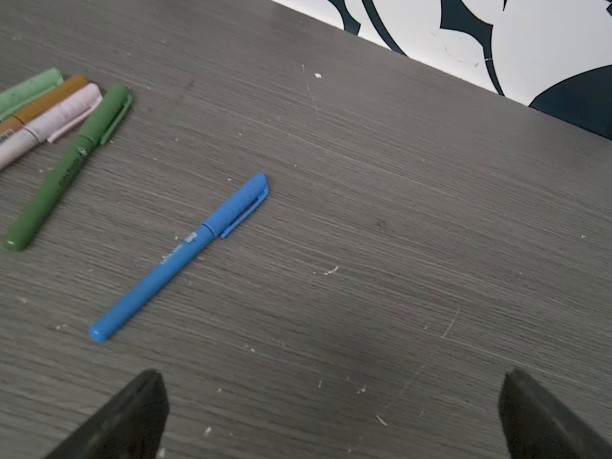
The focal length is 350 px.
side shift to align with the blue pen at column 234, row 211 (cm) ... 6.8 left
side shift to align with the dark green pen at column 105, row 117 (cm) ... 16.8 left
forward reach from the gripper tips to the blue pen at column 234, row 211 (cm) ... 15.1
jaw alignment to the orange-brown pen at column 1, row 130 (cm) ... 21.9 left / 1.4 up
wrist image vertical delta from the gripper axis to the dark green pen at column 105, row 117 (cm) ... 1.4 up
